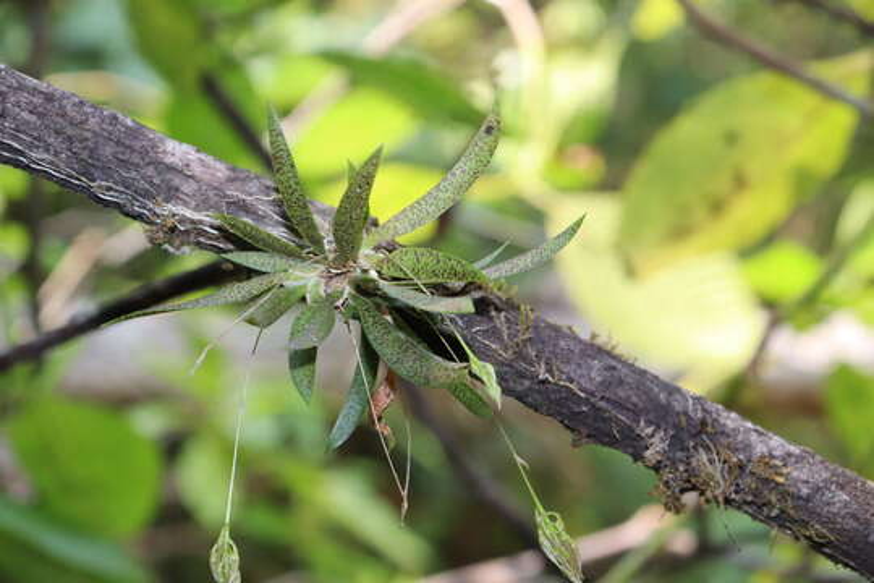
The distance from the camera to the green leaf in background at column 735, row 164 is 43.4 centimetres.
For the dark branch in background at column 235, row 117 versus the rosette of leaves, closer to the camera is the rosette of leaves.
Depth-wise, of the point at column 730, row 347 and the pointed leaf at column 219, row 295, the nearer is the pointed leaf at column 219, row 295.
